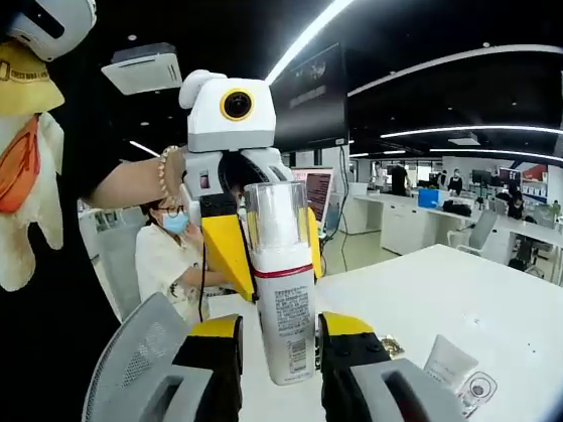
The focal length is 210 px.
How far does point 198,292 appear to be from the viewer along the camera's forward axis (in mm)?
800

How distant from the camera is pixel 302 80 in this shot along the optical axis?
67.8cm

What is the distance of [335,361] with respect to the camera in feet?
0.207

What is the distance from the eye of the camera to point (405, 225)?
2.509 metres

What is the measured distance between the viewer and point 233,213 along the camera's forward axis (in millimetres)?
116

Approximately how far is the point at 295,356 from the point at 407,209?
291.4cm

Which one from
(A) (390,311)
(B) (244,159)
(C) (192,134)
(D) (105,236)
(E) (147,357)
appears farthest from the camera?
(D) (105,236)

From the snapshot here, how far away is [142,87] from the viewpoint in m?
2.128

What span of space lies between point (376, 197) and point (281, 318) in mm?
3640

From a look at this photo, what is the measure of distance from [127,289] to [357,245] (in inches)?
124.93

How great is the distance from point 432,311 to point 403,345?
179 mm

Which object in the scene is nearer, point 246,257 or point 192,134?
point 246,257

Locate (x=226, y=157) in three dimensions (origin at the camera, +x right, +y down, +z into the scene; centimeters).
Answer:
(-4.7, -4.6, 17.5)

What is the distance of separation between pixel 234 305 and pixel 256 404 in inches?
12.67

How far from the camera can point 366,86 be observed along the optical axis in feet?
9.749

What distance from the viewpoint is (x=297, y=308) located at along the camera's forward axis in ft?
0.299

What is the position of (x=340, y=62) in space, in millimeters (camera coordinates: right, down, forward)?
(180, -455, 517)

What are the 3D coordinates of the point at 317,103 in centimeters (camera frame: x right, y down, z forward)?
(11.7, -35.2, 62.4)

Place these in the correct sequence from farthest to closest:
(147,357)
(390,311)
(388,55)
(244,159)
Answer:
(388,55)
(390,311)
(147,357)
(244,159)

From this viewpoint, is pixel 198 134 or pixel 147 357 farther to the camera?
pixel 147 357

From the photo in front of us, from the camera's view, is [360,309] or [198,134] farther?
[360,309]

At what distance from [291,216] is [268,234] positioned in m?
0.012

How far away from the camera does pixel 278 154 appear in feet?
0.606
